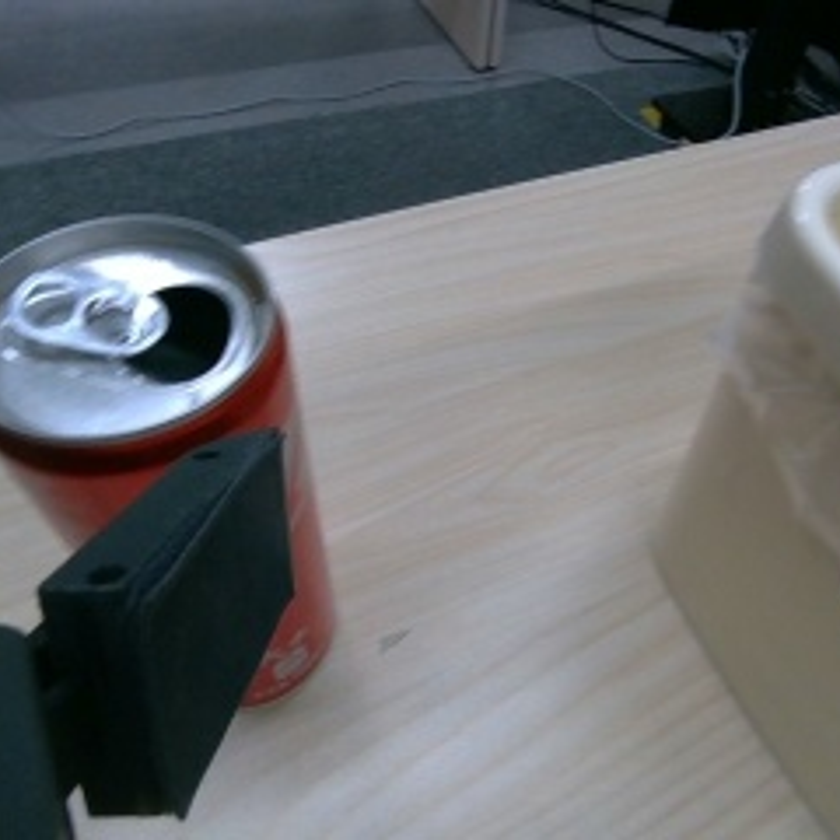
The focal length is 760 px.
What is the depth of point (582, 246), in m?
0.39
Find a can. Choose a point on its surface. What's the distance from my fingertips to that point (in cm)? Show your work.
Where the fingertips would meet: pixel (579, 471), depth ≈ 11.4 cm
Can: pixel (120, 358), depth ≈ 13.0 cm
Forward = object depth - fingertip depth = 13.0 - 11.4 = 1.6 cm
Right of the fingertips ≈ -7.7 cm
Down from the fingertips ≈ -1.8 cm
Distance = √(forward² + right² + down²) = √(1.6² + (-7.7)² + (-1.8)²) = 8.1 cm
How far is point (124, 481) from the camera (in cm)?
12.6
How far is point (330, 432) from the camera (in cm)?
30.0
